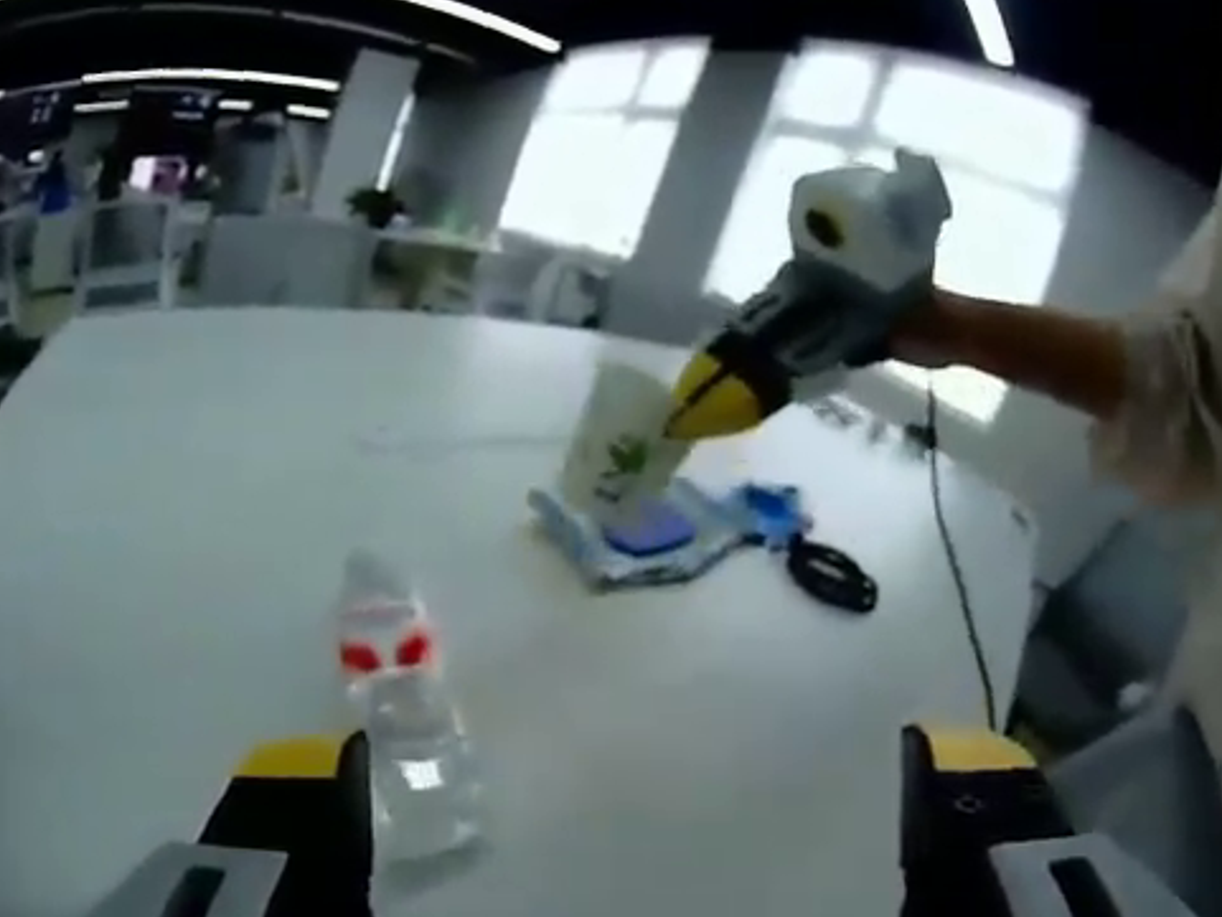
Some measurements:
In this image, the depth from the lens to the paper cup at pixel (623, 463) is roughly 285 millimetres.
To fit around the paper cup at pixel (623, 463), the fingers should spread 58 millimetres.
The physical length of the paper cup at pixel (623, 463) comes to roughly 84 millimetres.
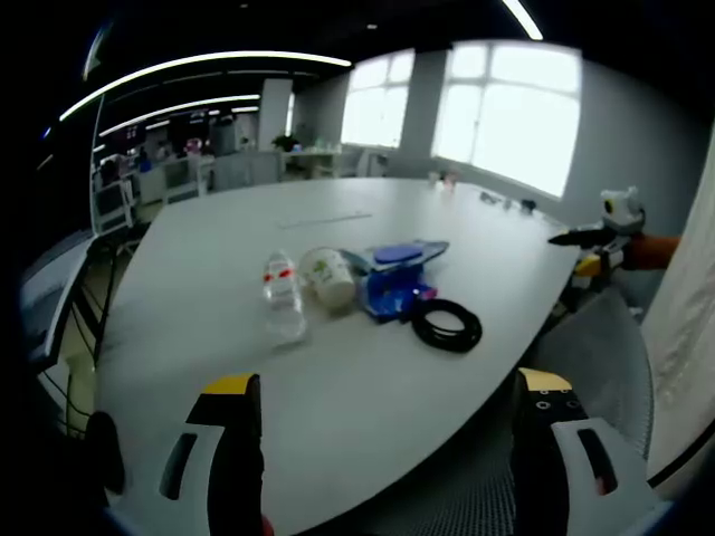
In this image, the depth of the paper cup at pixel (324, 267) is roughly 333 millimetres.
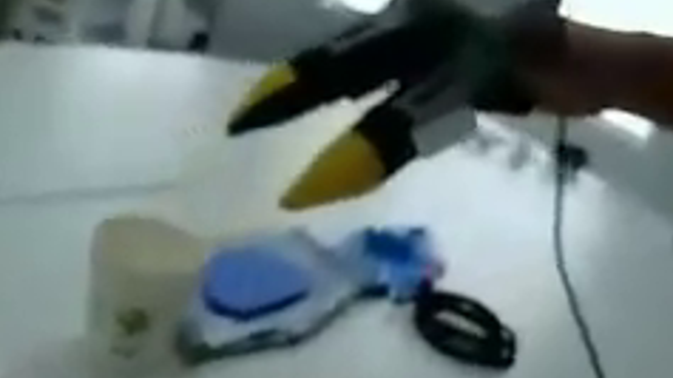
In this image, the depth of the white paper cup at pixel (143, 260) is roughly 342 millimetres.
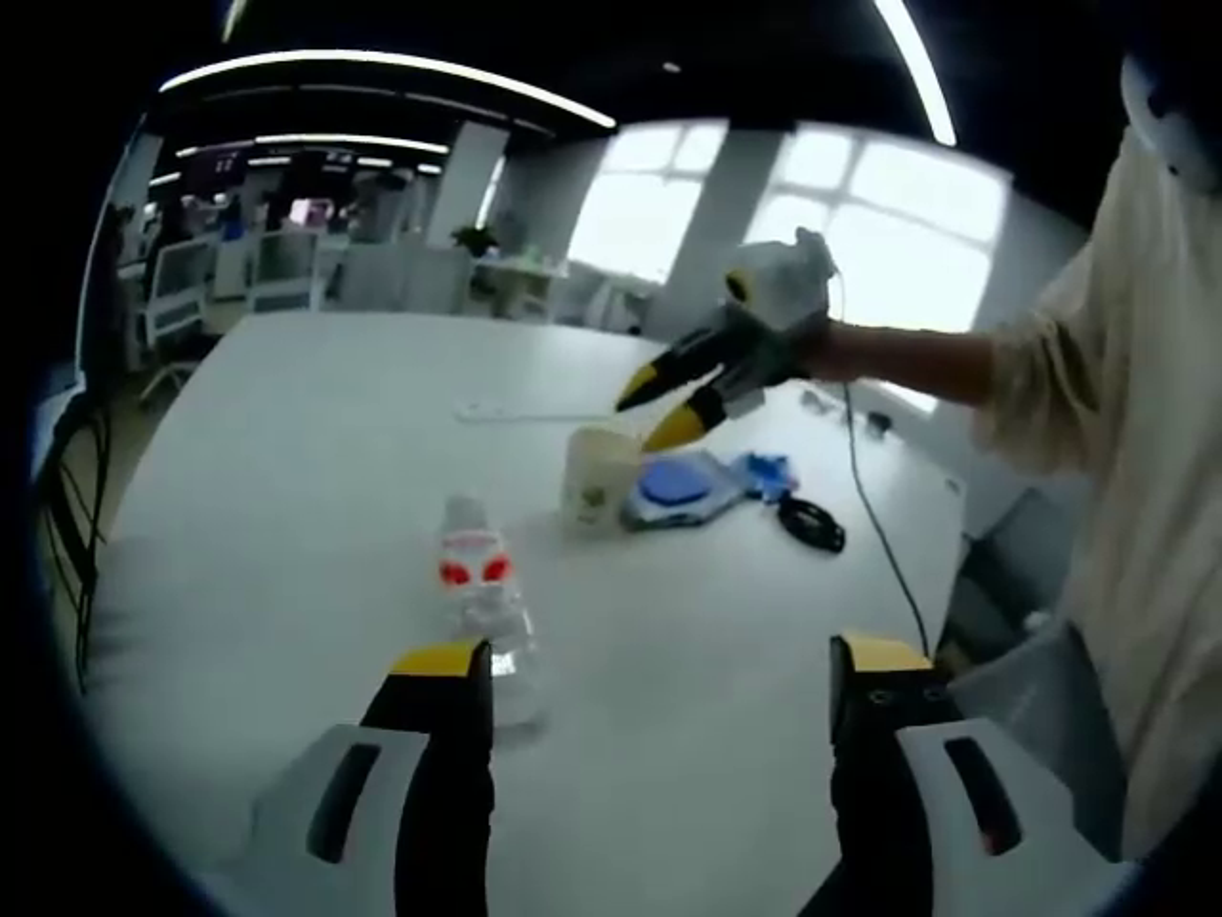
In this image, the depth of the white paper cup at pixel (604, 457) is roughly 336 millimetres.
